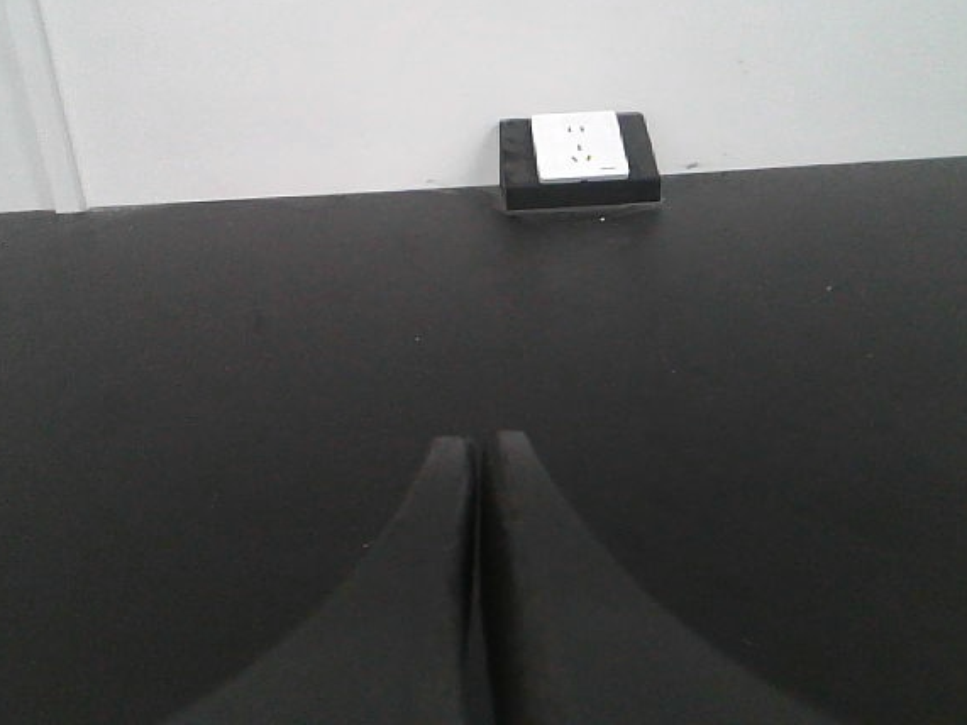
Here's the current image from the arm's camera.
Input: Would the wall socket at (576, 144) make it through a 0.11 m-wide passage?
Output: yes
